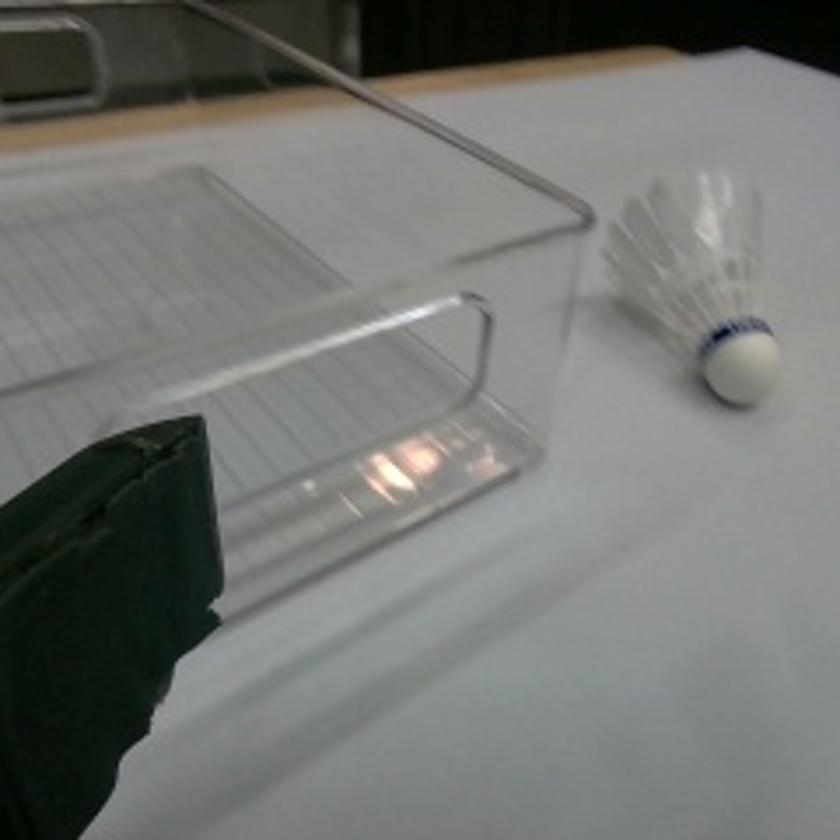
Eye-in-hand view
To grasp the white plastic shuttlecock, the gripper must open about 5.0 centimetres.
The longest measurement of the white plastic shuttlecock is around 7.2 centimetres.
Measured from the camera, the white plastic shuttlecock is 26.9 centimetres away.
